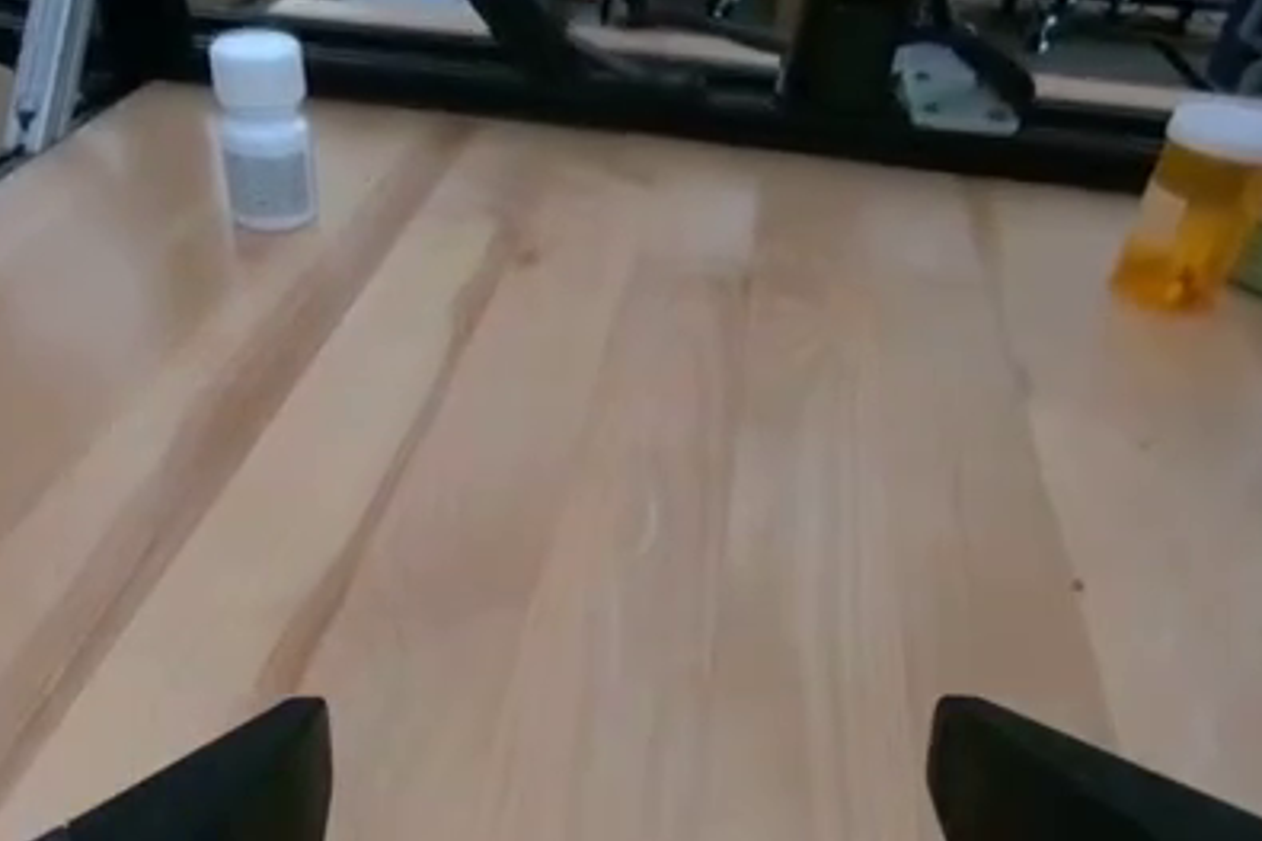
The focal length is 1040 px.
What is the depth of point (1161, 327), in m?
0.392
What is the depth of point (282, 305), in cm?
37.3
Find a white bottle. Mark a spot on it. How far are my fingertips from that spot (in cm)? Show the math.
Where the fingertips would meet: pixel (632, 737), depth ≈ 10.9 cm
White bottle: pixel (257, 55), depth ≈ 37.4 cm
Forward = object depth - fingertip depth = 37.4 - 10.9 = 26.5 cm
Right of the fingertips ≈ -11.0 cm
Down from the fingertips ≈ -20.1 cm
Distance = sqrt(forward^2 + right^2 + down^2) = sqrt(26.5^2 + (-11.0)^2 + (-20.1)^2) = 35.0 cm
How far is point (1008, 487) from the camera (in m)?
0.310
